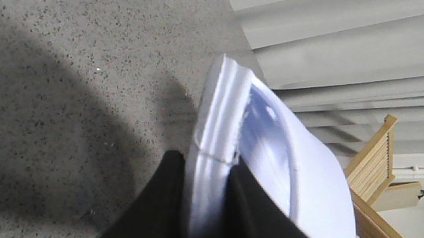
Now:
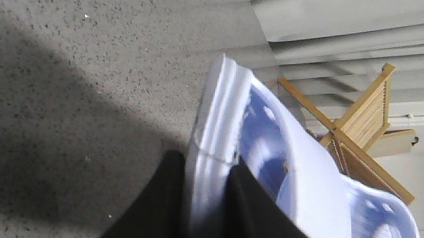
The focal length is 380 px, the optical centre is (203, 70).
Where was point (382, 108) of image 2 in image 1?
[386, 159]
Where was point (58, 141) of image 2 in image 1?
[62, 192]
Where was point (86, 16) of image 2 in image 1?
[96, 68]
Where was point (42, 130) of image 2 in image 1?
[47, 182]
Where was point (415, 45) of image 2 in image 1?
[417, 96]
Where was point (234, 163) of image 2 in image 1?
on the gripper
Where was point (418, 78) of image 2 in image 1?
[422, 129]
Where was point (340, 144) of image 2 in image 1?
hidden
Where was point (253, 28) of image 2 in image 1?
hidden
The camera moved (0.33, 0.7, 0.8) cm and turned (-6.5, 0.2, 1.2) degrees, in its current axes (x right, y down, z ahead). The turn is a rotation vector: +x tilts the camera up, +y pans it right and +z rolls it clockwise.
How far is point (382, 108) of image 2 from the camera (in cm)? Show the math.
Match in image 1: (386, 159)
Lens distortion: small
Without the rotation = (386, 159) rotated by (6.5, -0.2, -1.2) degrees = (382, 111)
Shift in y = 111 - 108 = 3 px, too small to triangulate
Estimated depth: about 111.0 cm
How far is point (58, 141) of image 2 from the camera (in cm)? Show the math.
Match in image 1: (62, 192)
Lens distortion: small
Without the rotation = (62, 192) rotated by (6.5, -0.2, -1.2) degrees = (67, 149)
Shift in x = 67 - 58 = 9 px, too small to triangulate
Estimated depth: about 26.3 cm
